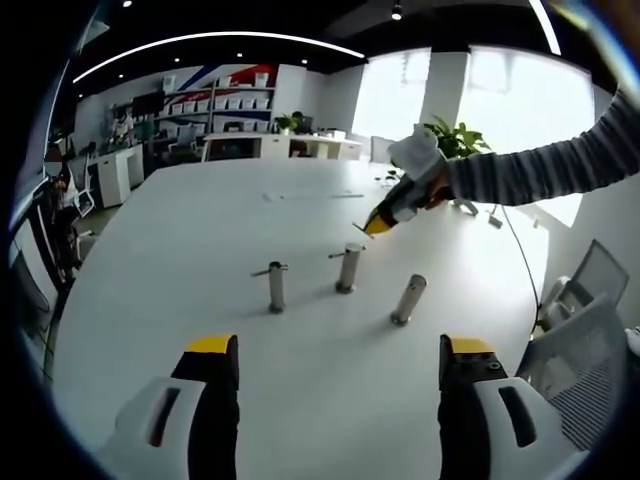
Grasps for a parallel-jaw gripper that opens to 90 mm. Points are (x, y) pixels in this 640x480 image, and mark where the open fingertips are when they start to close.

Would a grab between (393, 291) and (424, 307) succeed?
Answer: Yes

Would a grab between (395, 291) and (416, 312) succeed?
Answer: Yes

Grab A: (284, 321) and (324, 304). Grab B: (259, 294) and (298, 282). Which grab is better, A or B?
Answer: B

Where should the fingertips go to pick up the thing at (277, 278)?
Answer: [[265, 274], [290, 302]]

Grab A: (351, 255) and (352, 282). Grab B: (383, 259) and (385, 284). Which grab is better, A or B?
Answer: A

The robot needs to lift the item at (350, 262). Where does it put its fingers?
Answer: [[332, 258], [364, 277]]

